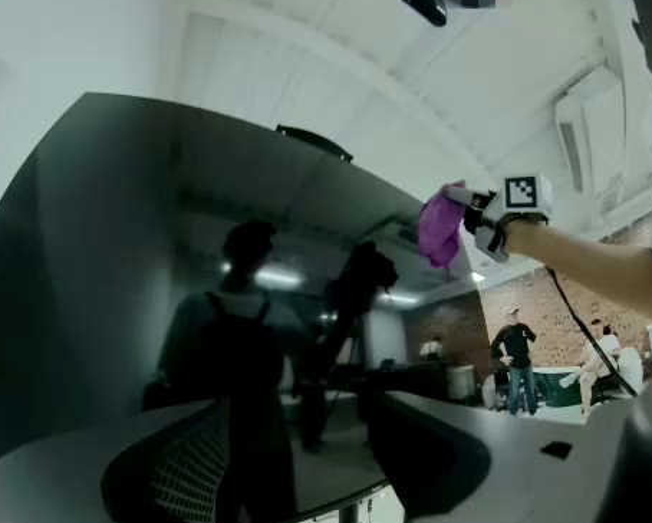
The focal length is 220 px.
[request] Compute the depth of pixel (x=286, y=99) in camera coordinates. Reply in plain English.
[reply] The camera is separated from pixel (x=286, y=99) by 139 centimeters.
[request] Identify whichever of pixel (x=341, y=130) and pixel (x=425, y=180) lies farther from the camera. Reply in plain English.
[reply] Between pixel (x=425, y=180) and pixel (x=341, y=130), the one that lies farther from the camera is pixel (x=425, y=180).
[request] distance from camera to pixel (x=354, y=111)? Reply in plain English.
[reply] The scene depth at pixel (x=354, y=111) is 151 centimeters.
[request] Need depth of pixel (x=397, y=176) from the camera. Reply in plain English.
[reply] The camera is separated from pixel (x=397, y=176) by 199 centimeters.
